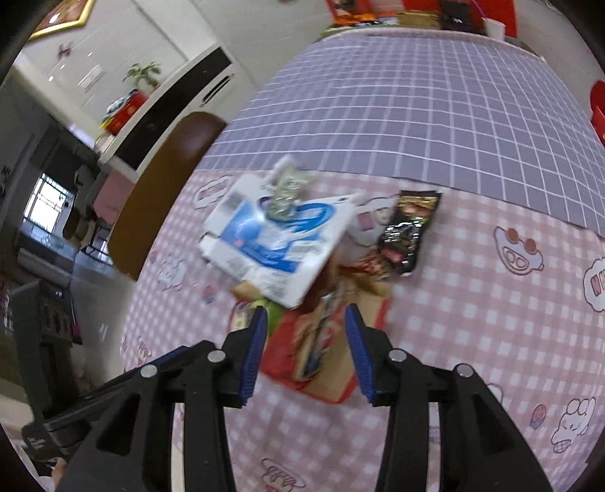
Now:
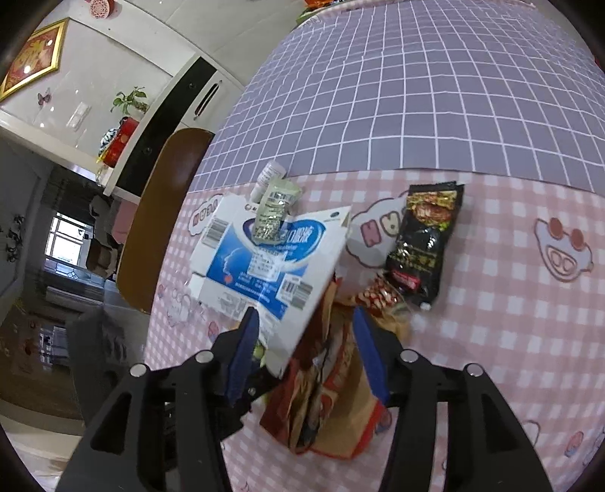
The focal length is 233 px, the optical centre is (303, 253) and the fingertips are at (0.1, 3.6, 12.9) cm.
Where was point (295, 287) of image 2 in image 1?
[304, 249]
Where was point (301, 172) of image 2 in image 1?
[311, 168]
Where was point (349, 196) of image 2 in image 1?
[351, 191]
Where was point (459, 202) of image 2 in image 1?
[437, 206]
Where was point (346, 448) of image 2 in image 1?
[335, 392]
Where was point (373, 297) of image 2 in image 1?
[364, 266]
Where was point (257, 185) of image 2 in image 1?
[273, 171]
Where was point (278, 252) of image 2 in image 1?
[285, 227]
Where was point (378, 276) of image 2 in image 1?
[369, 251]
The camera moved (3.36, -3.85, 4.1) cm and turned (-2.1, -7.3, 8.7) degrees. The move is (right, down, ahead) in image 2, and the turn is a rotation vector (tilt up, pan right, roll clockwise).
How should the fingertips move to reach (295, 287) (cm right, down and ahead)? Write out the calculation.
Same point in image 1: (304, 249)
Lens distortion: small
Corrected for the turn = (304, 249) rotated by (2.1, 7.3, -8.7) degrees = (332, 238)
Parallax in y = 238 − 287 = -49 px
Pixels from centre = 238 − 253 = -15 px
Depth = (focal length × move down − pixels from centre × move ahead) / parallax = (233 × (-3.85) − (-15) × 4.1) / (-49) = (-897.05 − (-61.5)) / (-49) = -835.55 / (-49) = 17.1 cm
Right of the camera = (x − centre x) × depth / focal length = (295 − 303) × 17.1 / 233 = -0.6 cm
Down from the camera = (y − centre y) × depth / focal length = (287 − 253) × 17.1 / 233 = 2.5 cm
From the fingertips = (right, down, depth) − fingertips = (-0.6, 2.5, 17.1) − (0.1, 3.6, 12.9) = (-0.7, -1.1, 4.2) cm
Between the fingers? no
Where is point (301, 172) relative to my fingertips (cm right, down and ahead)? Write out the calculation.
Same point in image 1: (311, 168)
Lens distortion: small
Corrected for the turn = (311, 168) rotated by (2.1, 7.3, -8.7) degrees = (327, 155)
Parallax in x = 327 − 301 = 26 px
Pixels from centre = 327 − 303 = 24 px
Depth = (focal length × move right − pixels from centre × move ahead) / parallax = (233 × 3.36 − 24 × 4.1) / 26 = (782.88 − 98.4) / 26 = 684.48 / 26 = 26.3 cm
Right of the camera ≈ -0.3 cm
Down from the camera ≈ -9.5 cm
From the fingertips = (right, down, depth) − fingertips = (-0.3, -9.5, 26.3) − (0.1, 3.6, 12.9) = (-0.4, -13.1, 13.4) cm
Between the fingers? no
